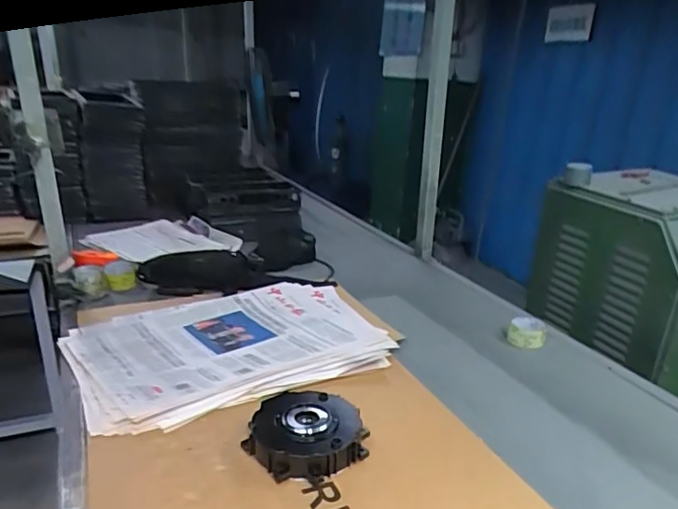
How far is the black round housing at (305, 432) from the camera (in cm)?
86.9
